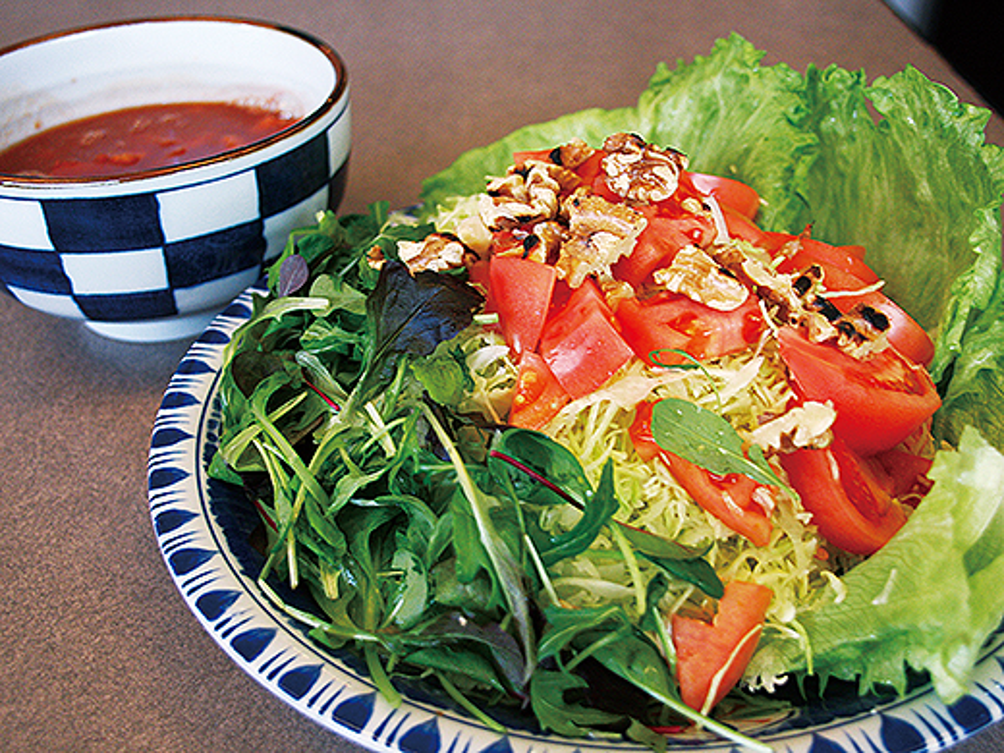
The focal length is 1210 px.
Question: 2 centimetres of clearance, enough for the tomato wedge at (x=862, y=390)? Answer yes or no.
Answer: No.

Question: When you look at this photo, can you tell me which of the two, the chopped nut at (x=526, y=195) or the lettuce leaf at (x=684, y=120), is positioned farther away from the camera that took it?
Answer: The lettuce leaf.

Question: Give the true size of the chopped nut at (x=526, y=195) along its longest axis. No need to be exact. Spell it out.
Answer: Three centimetres.

